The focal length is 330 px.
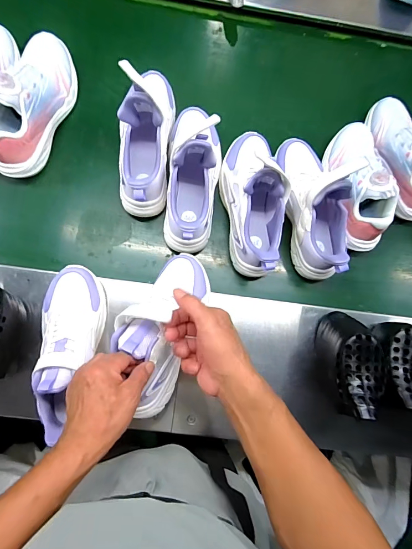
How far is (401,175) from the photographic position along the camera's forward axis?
585 mm

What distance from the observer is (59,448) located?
33.6cm

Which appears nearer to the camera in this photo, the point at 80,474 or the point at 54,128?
the point at 80,474

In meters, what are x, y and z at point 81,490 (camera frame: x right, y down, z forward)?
(-0.153, 0.266, 0.410)

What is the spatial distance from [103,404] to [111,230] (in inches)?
13.08

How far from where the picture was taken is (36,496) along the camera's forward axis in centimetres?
30.0

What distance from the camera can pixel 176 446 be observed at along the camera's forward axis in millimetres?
515

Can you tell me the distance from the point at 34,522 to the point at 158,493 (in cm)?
12.7

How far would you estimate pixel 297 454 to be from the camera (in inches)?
12.63

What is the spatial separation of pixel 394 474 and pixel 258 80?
3.479 ft

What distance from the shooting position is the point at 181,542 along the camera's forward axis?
0.27 metres

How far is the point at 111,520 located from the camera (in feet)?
0.95

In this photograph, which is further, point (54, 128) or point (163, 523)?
point (54, 128)

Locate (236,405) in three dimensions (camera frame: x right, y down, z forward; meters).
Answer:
(0.032, 0.135, 0.345)

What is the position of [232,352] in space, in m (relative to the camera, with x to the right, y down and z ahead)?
(0.028, 0.082, 0.350)

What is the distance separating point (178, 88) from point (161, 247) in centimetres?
30.9

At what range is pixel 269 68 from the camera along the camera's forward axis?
0.65m

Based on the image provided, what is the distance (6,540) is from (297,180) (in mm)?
578

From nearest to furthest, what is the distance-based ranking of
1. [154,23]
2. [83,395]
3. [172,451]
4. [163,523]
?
1. [163,523]
2. [83,395]
3. [172,451]
4. [154,23]

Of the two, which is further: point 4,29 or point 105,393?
point 4,29

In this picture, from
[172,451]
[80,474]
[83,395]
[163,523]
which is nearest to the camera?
[163,523]

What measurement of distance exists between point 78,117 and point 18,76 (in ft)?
0.38

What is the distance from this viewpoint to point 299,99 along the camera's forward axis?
2.170 ft
